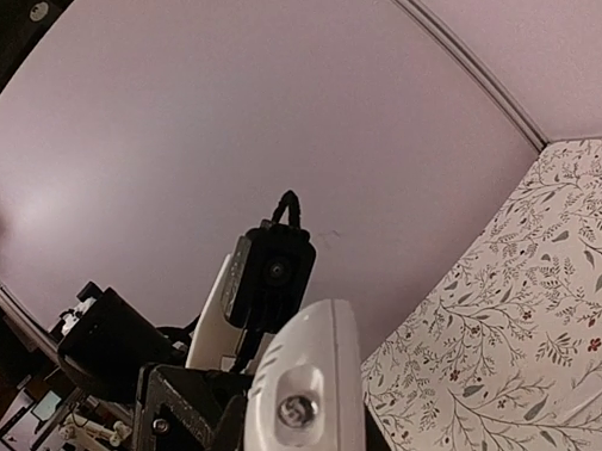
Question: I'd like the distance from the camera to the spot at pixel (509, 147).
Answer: about 77.1 cm

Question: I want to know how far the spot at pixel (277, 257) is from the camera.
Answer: about 19.3 cm

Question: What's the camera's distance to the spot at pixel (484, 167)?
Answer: about 77.1 cm

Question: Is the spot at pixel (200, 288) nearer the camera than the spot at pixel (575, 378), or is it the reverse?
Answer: the spot at pixel (575, 378)

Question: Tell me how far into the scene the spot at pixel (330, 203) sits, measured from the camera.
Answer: about 75.7 cm

